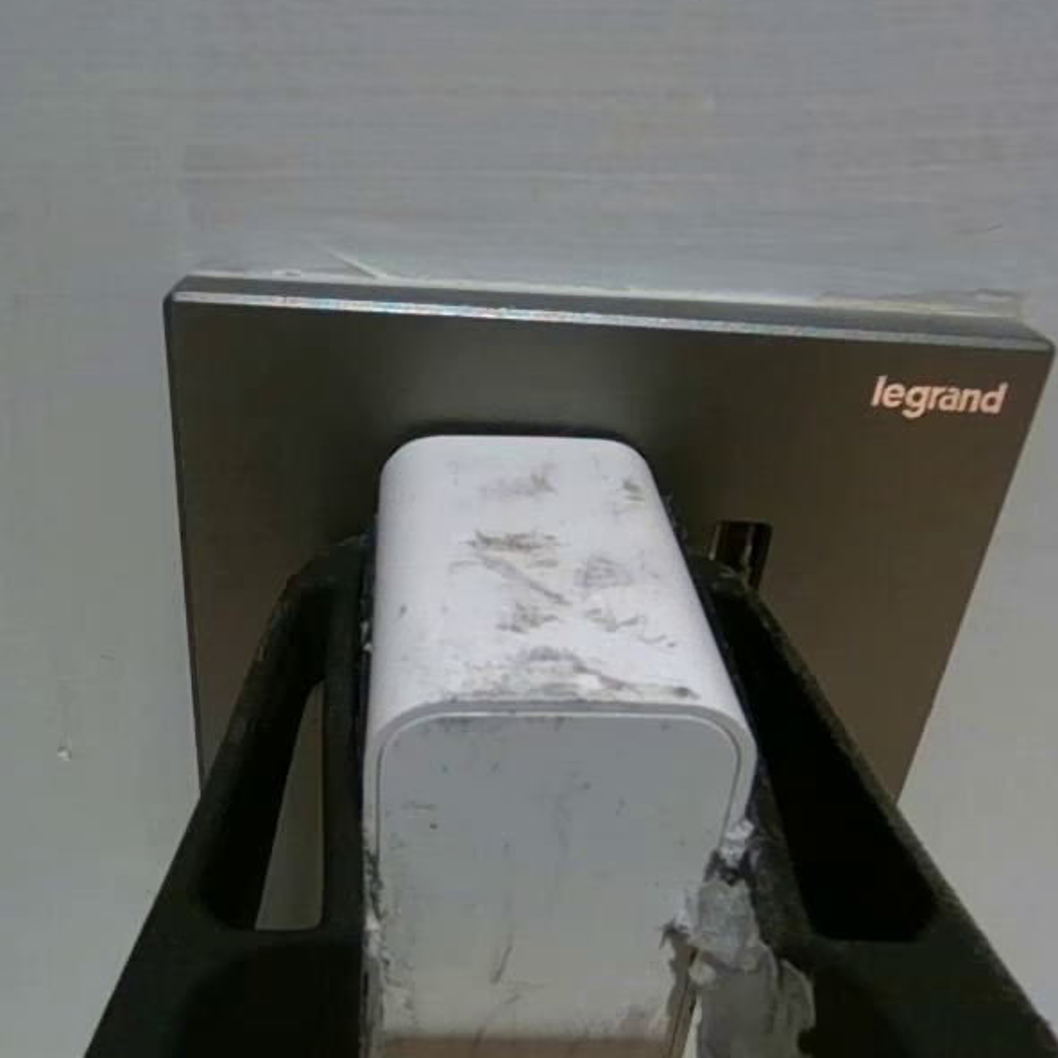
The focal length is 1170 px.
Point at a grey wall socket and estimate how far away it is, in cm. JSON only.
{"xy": [879, 493], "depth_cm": 12.0}
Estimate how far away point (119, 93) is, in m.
0.111
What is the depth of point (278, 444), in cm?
12.1
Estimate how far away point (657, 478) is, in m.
0.121
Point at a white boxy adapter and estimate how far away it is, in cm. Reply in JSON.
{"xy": [550, 727], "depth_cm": 8.7}
